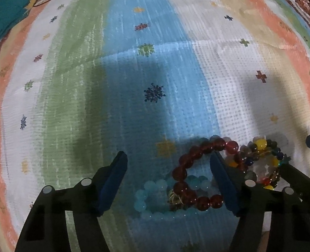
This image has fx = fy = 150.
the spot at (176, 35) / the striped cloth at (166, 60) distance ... 4.7cm.
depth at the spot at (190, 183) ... 12.7cm.
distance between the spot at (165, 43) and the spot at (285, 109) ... 18.6cm.
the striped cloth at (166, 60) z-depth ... 15.9cm.
